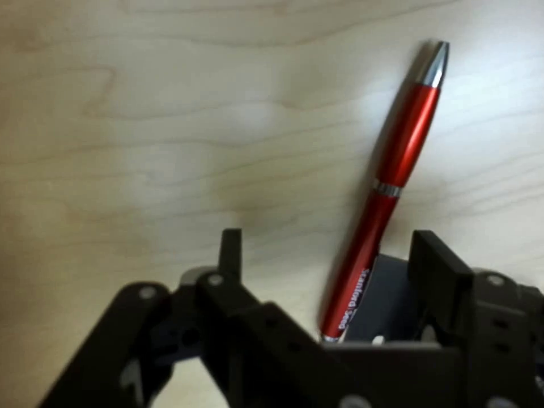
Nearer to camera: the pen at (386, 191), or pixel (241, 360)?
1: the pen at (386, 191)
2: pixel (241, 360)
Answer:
2
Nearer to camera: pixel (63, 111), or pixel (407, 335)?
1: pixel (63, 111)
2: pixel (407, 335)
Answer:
1
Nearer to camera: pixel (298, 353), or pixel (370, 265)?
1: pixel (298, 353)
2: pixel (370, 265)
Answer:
1
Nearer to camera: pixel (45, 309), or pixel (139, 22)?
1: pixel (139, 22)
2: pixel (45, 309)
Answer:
1
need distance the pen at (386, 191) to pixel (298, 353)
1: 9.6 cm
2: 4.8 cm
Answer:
1
